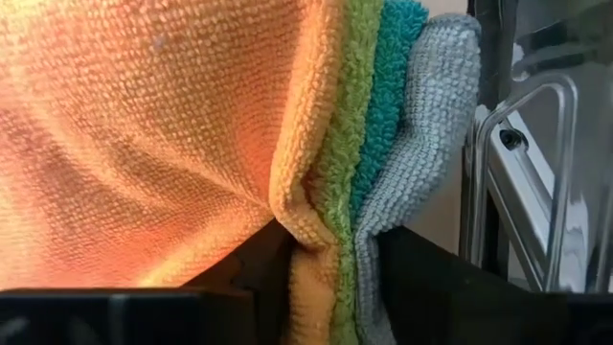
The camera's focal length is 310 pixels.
how far r the fingers from the lime green towel
Give it in millimetres.
Answer: ~48 millimetres.
Tell me the gap between the fingertips and the teal blue towel. Give it in millimetres.
Answer: ~54 millimetres.
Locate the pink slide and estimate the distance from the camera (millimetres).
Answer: This image doesn't seem to have a pink slide in it.
Find the orange towel and give the pixel.
Answer: column 144, row 144
